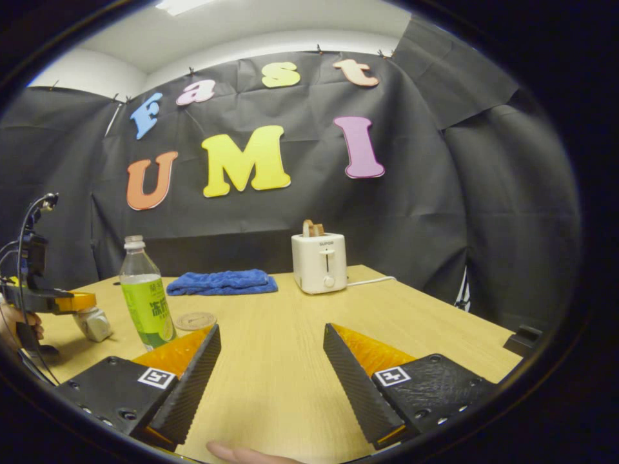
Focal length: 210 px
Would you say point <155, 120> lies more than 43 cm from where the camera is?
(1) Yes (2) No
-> 1
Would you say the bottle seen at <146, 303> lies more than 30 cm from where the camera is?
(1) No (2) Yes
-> 1
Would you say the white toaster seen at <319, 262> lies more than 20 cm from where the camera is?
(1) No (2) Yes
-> 2
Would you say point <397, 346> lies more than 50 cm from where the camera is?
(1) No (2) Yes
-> 1
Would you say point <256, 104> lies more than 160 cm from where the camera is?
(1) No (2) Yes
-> 1
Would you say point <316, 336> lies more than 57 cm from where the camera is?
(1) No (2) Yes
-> 1
